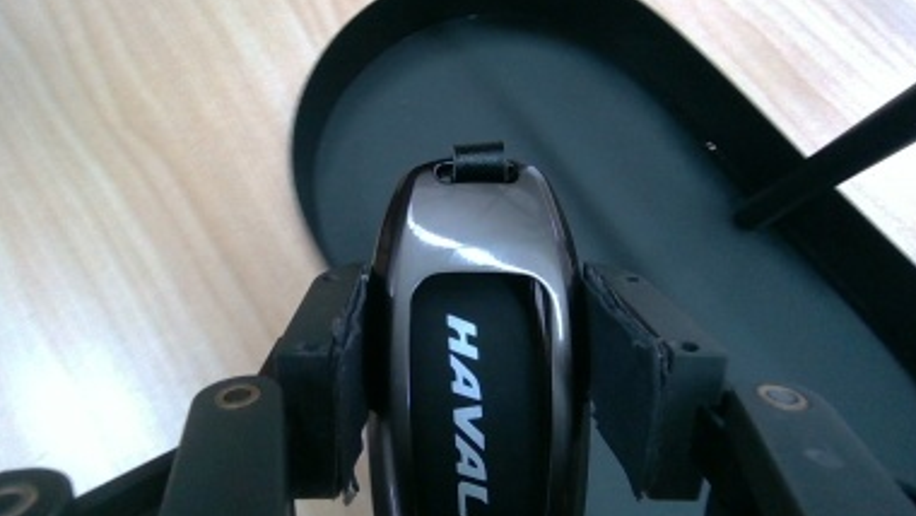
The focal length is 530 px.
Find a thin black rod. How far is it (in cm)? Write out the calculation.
Location: (844, 148)
Opposite edges: (835, 140), (857, 172)
Size in the image = √((857 − 835)² + (172 − 140)²) = 39 px
Real size ≈ 1.1 cm
Depth = focal length × real size ÷ size in the image = 530 × 1.1 ÷ 39 = 14.9 cm
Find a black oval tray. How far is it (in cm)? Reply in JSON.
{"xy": [693, 201], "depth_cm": 20.3}
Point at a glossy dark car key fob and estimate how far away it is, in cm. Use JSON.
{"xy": [478, 346], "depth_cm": 8.3}
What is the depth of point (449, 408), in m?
0.082
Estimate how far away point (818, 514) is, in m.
0.047
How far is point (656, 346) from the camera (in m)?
0.066
